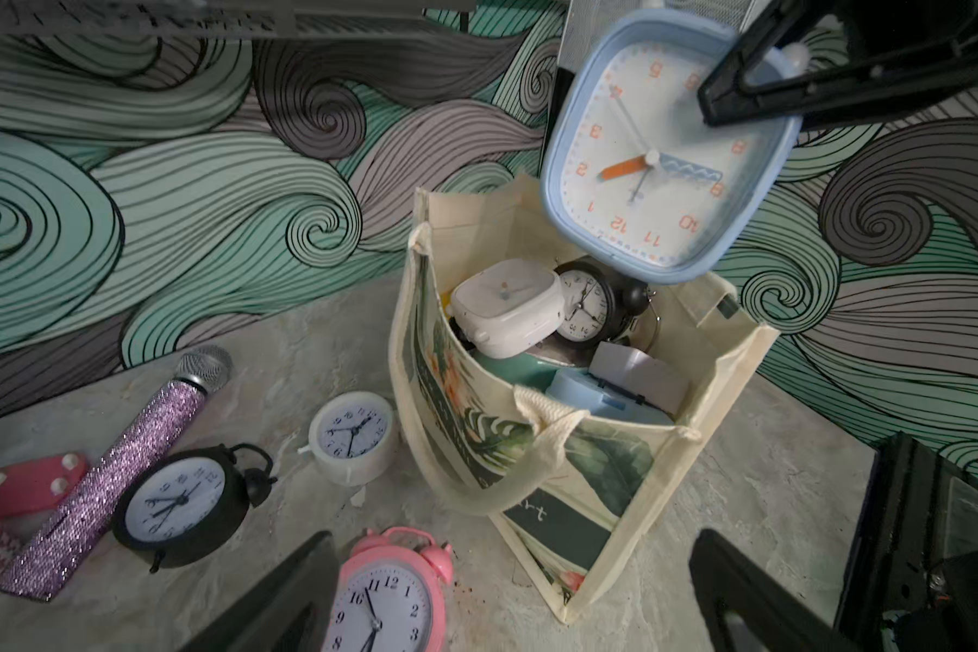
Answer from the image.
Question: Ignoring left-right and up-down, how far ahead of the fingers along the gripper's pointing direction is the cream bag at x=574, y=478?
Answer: About 10.1 centimeters along the axis.

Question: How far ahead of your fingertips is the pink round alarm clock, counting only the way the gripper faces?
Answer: Roughly 11.4 centimeters.

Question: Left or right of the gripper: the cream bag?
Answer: Going by the photo, right.

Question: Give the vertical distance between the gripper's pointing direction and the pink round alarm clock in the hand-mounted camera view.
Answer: Looks like 24.0 centimeters down.

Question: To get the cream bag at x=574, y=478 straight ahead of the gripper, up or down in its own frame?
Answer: Shift down.

